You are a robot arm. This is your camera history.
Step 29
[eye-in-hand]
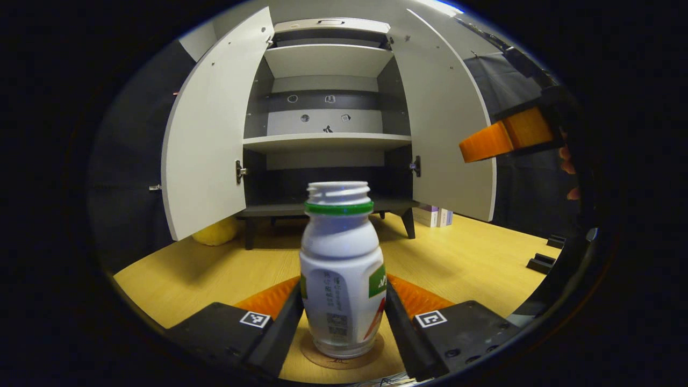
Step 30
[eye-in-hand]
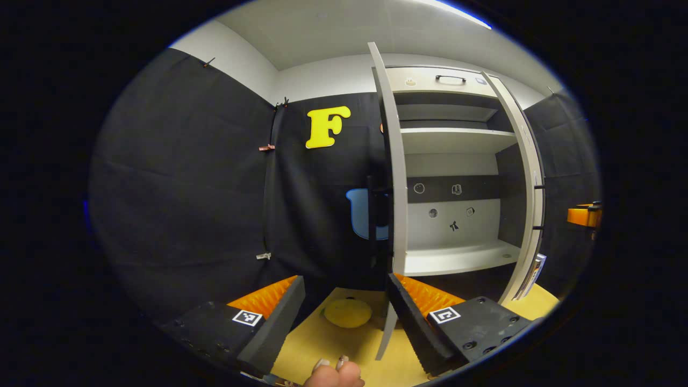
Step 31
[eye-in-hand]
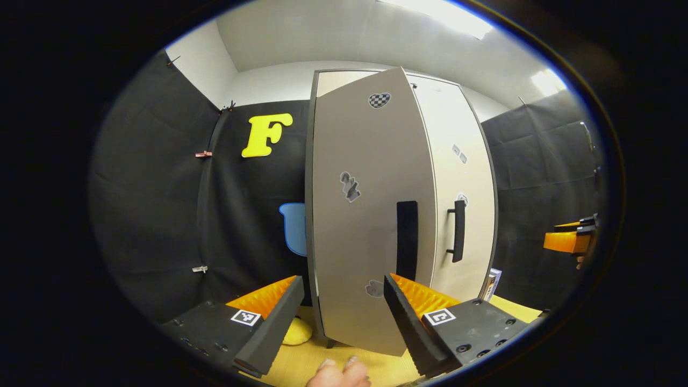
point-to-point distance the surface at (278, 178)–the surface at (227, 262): 64 cm
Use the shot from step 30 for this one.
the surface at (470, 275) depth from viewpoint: 55 cm
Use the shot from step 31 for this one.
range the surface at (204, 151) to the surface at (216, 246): 64 cm
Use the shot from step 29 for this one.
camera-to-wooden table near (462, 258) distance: 33 cm
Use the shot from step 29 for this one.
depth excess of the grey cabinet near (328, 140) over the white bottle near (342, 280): 36 cm
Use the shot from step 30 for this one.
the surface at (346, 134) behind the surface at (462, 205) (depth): 40 cm
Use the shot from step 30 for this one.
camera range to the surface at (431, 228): 65 cm
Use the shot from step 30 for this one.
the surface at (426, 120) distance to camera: 65 cm
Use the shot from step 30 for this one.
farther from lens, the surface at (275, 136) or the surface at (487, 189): The surface at (275, 136)
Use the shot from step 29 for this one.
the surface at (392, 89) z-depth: 53 cm
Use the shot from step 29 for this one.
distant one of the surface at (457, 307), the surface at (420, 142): The surface at (420, 142)
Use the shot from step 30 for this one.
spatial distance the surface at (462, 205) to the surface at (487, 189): 16 cm
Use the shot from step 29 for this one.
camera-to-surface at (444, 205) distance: 33 cm
